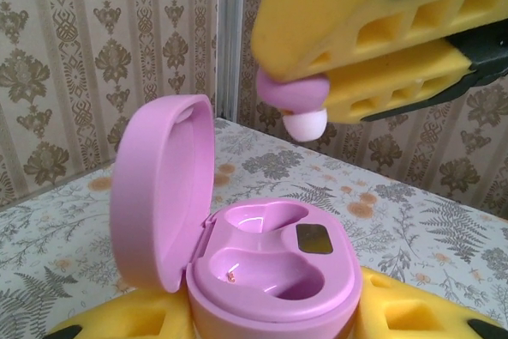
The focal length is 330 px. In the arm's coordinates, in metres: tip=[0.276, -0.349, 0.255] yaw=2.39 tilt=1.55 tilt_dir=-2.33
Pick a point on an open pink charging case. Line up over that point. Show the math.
Open pink charging case: at (272, 275)
Going straight down, the gripper lands at: (273, 285)
Gap right in the picture ≈ -0.001 m
Gap up in the picture ≈ -0.011 m (as if seen from straight overhead; perspective puts the point's pixel above the landing spot)
Picture right, in the arm's axes = (cos(yaw), sin(yaw)) = (cos(2.39), sin(2.39)) = (-0.731, 0.683)
Picture up, in the arm's axes = (-sin(yaw), cos(yaw)) = (-0.683, -0.731)
Move = gap right × picture right + gap up × picture up = -0.001 × (-0.731, 0.683) + (-0.011) × (-0.683, -0.731) = (0.008, 0.007) m
New position = tip + move = (0.276, -0.349) + (0.008, 0.007) = (0.284, -0.342) m
Length of the move = √(0.008² + 0.007²) = 0.011 m
Lined up before the move (within 0.02 m)? 0.011 < 0.02, so yes
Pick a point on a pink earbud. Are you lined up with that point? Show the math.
Pink earbud: at (294, 105)
Going straight down, the gripper lands at: (273, 285)
Gap right in the picture ≈ 0.003 m
Gap up in the picture ≈ 0.020 m
Picture right, in the arm's axes = (cos(yaw), sin(yaw)) = (cos(2.39), sin(2.39)) = (-0.731, 0.683)
Picture up, in the arm's axes = (-sin(yaw), cos(yaw)) = (-0.683, -0.731)
Move = gap right × picture right + gap up × picture up = 0.003 × (-0.731, 0.683) + 0.020 × (-0.683, -0.731) = (-0.016, -0.013) m
New position = tip + move = (0.276, -0.349) + (-0.016, -0.013) = (0.260, -0.362) m
Length of the move = √((-0.016)² + (-0.013)²) = 0.021 m
Lined up (within 0.02 m)? 0.021 ≥ 0.02, so no
